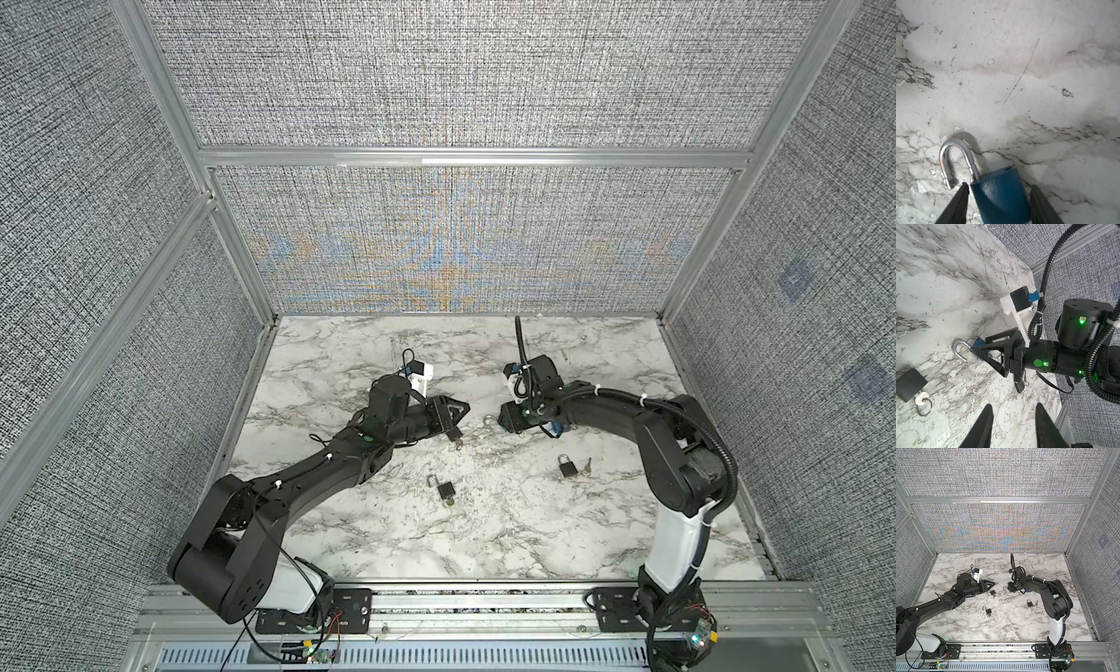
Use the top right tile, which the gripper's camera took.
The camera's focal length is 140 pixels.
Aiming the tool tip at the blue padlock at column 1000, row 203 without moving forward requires 2 mm right and 5 mm down.
